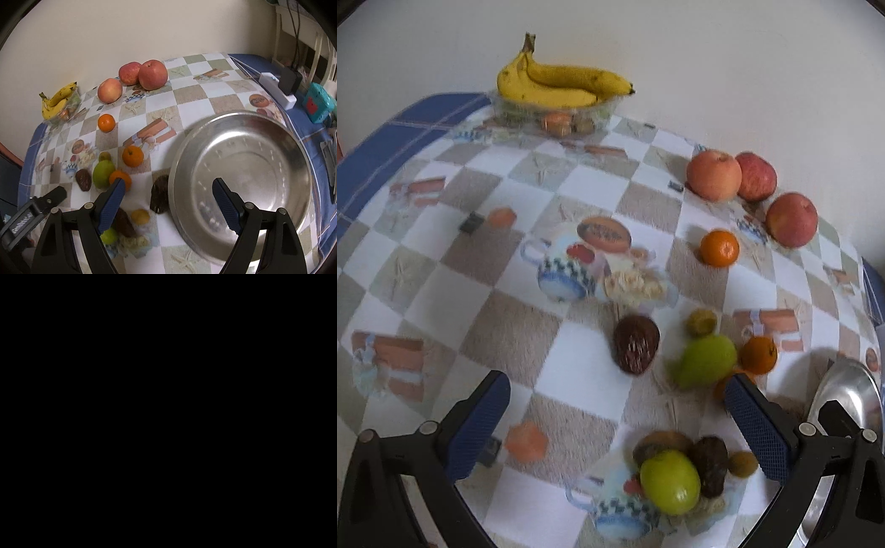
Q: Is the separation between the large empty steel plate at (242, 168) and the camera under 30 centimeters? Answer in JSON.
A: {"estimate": true}
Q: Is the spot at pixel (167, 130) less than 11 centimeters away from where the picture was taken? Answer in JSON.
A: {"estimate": false}
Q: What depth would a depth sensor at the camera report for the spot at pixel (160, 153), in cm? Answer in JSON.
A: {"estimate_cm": 22.2}
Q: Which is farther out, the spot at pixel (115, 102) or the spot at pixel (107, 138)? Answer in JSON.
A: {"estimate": "spot at pixel (115, 102)"}
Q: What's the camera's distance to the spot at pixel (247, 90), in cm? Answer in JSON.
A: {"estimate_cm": 23.7}
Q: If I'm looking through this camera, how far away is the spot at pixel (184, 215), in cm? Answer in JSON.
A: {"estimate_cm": 14.7}
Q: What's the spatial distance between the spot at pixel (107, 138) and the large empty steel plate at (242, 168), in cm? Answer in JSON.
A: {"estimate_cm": 27.1}
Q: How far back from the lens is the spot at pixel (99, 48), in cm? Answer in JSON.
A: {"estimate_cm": 30.5}
